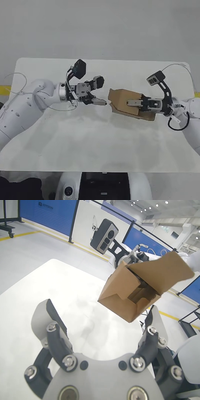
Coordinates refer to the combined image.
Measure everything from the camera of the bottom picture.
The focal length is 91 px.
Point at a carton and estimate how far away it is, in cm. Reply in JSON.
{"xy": [121, 302], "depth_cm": 16.6}
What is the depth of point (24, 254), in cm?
142.0
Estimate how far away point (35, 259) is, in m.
1.451
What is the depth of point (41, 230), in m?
2.448
